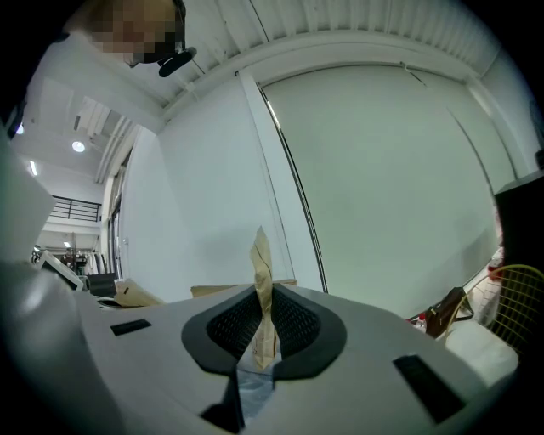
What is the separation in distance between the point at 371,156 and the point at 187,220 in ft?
3.74

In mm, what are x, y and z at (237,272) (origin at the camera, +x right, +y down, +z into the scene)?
(-159, 256, 570)

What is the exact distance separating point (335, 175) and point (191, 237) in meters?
0.88

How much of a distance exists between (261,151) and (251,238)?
0.44m

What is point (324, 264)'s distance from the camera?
1.889 ft

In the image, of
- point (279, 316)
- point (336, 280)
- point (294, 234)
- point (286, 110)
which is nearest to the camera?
point (279, 316)

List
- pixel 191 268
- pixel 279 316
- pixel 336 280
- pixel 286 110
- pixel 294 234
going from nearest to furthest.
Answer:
pixel 279 316 < pixel 294 234 < pixel 336 280 < pixel 191 268 < pixel 286 110

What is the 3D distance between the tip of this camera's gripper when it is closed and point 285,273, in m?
0.43

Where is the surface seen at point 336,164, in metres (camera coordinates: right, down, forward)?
(0.351, -0.291, 0.620)

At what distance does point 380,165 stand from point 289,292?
81.5 centimetres

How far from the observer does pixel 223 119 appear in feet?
2.43

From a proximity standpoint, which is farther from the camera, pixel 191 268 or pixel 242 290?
pixel 191 268

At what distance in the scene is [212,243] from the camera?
0.63 meters

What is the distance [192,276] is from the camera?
653mm

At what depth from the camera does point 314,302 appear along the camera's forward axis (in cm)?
7.0

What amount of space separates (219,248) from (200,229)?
0.567ft

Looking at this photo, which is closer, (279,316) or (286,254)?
(279,316)

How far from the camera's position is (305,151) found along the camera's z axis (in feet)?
2.22

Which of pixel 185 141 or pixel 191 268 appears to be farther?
pixel 185 141

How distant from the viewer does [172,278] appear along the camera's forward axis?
709mm

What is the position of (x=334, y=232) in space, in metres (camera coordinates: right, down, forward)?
(0.307, 0.069, 0.584)

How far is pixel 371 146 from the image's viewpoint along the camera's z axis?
568 mm

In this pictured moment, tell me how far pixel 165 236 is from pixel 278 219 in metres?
0.84

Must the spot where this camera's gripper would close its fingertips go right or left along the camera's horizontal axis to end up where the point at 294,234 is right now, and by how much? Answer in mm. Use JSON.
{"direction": "right", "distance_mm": 97}

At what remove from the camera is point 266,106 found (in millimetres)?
616

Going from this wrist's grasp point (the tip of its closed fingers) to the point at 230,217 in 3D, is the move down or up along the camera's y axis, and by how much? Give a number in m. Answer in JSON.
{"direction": "up", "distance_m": 0.058}

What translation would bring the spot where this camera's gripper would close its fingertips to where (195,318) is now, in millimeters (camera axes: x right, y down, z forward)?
(-33, 0, -54)
